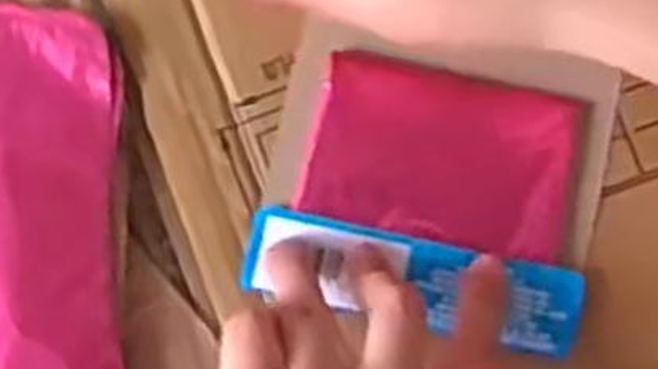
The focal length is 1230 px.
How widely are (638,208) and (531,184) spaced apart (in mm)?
38

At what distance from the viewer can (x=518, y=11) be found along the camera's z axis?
0.363m

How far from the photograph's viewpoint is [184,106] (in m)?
0.435

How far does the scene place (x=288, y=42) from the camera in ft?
1.433

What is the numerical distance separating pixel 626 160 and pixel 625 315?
5.4 cm

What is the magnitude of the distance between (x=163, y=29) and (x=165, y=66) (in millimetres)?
13

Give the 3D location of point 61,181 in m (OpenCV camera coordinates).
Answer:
(-0.092, -0.001, 0.421)

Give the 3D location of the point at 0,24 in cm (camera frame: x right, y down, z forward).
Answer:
(-11.5, -5.6, 42.8)

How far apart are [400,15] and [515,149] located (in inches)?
3.21

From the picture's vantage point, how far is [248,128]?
43.4 centimetres

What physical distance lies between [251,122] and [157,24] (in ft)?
0.161

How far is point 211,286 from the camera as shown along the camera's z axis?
0.424 m

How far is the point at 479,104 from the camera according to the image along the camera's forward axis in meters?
0.441

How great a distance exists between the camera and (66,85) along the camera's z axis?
1.394 ft

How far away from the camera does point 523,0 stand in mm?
361

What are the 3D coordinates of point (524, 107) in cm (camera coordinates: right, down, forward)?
(6.9, -2.7, 43.7)

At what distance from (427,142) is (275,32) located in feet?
0.220

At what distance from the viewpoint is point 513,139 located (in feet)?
1.432
